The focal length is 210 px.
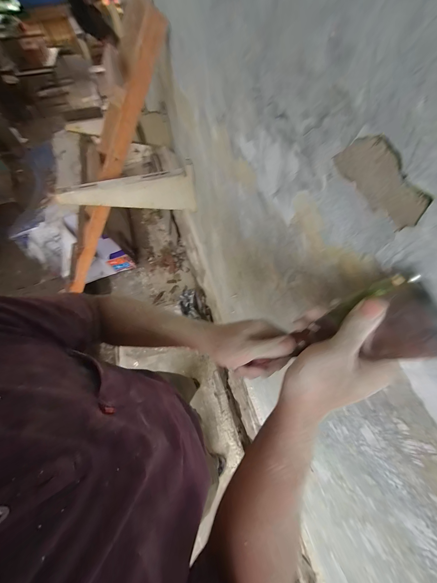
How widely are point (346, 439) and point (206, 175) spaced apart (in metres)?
0.694

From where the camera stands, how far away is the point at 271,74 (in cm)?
24.2

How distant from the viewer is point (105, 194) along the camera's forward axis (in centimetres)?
87.2

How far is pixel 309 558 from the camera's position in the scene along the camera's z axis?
0.668 metres

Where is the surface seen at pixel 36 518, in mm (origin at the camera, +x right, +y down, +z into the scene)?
(-105, 131, 119)

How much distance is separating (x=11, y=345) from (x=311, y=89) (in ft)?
1.189

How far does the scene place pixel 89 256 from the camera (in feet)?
4.193

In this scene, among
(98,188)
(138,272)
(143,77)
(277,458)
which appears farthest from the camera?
(138,272)

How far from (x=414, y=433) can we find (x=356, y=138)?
26.6cm

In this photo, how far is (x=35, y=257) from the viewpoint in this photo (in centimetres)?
203.0

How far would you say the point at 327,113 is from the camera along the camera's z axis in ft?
0.609

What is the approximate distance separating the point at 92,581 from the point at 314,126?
382 millimetres

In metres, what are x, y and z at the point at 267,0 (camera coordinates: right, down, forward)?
(0.053, -0.312, 0.222)

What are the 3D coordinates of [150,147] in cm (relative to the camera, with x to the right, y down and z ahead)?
(-44.9, -95.3, 136.4)

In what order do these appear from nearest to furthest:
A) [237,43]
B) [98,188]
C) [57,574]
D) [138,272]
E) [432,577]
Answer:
1. [57,574]
2. [432,577]
3. [237,43]
4. [98,188]
5. [138,272]

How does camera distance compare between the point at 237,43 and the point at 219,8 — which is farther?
the point at 219,8

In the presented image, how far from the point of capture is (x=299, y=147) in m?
0.230

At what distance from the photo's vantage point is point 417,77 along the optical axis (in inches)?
4.84

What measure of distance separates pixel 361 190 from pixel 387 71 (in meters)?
0.071

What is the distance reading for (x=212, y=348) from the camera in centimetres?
24.3

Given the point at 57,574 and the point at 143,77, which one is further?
the point at 143,77

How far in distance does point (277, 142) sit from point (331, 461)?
0.528 meters

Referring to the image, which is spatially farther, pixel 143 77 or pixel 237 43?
pixel 143 77
